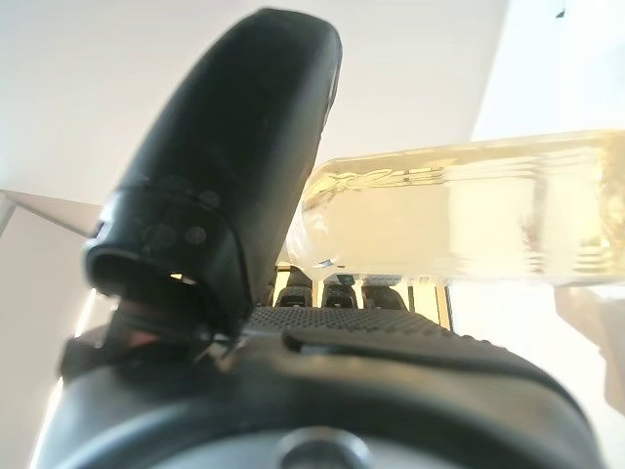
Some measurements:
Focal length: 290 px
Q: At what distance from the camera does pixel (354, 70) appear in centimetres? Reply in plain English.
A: From the lens, pixel (354, 70) is about 27.9 cm away.
